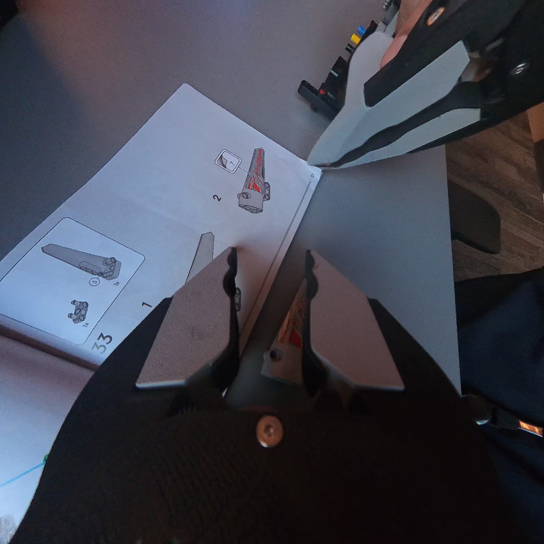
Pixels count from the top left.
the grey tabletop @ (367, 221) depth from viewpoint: 20 centimetres
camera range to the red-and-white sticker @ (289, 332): 15 centimetres
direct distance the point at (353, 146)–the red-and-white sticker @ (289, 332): 13 centimetres
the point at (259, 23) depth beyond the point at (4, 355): 12 centimetres
